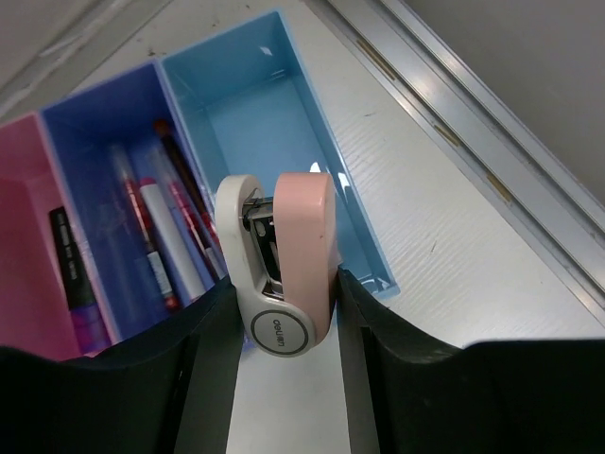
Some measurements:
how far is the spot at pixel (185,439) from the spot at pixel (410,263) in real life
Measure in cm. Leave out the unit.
21.3
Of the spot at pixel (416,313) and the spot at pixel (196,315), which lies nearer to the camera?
spot at pixel (196,315)
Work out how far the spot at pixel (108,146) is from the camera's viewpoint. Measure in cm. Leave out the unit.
26.0
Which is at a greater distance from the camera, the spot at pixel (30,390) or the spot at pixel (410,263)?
spot at pixel (410,263)
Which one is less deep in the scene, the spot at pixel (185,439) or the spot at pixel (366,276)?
spot at pixel (185,439)
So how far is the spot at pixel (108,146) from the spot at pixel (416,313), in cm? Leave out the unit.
24.4
